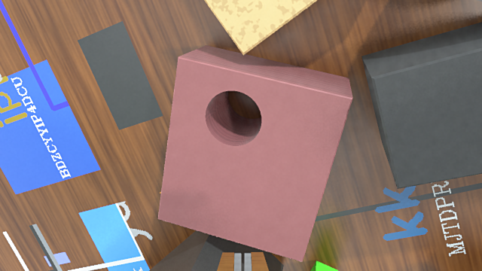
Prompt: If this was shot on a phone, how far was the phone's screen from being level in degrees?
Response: 23

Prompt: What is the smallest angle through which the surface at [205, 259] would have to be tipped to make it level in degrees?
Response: 90

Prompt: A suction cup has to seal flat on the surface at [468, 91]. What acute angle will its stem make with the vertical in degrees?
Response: 0

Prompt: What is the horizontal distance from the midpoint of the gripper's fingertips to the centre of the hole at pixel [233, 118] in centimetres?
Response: 3.6

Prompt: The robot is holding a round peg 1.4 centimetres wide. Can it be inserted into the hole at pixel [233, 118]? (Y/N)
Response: Y

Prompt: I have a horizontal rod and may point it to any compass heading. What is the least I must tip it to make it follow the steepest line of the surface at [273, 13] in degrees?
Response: 0

